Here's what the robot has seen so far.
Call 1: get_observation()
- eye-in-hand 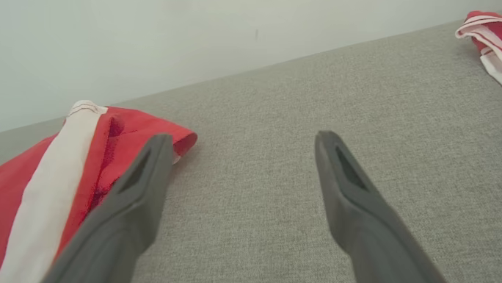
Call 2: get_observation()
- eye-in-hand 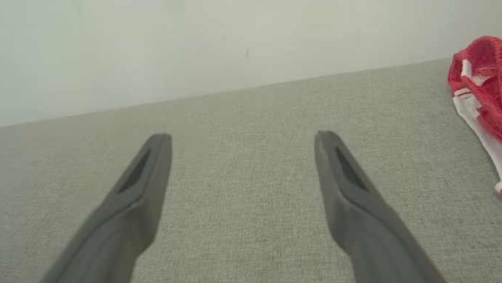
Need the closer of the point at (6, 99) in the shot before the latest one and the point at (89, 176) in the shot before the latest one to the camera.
The point at (89, 176) in the shot before the latest one is nearer the lens.
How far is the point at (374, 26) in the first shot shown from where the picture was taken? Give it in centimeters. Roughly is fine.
I'd say 57 cm.
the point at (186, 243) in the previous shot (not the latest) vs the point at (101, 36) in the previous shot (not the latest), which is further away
That's the point at (101, 36) in the previous shot (not the latest).
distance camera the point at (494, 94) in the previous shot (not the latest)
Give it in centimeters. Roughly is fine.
That's 26 cm.
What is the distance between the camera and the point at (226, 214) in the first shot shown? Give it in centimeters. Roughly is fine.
I'd say 24 cm.
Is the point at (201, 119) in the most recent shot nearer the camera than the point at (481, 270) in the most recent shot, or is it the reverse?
The point at (481, 270) in the most recent shot is nearer the lens.
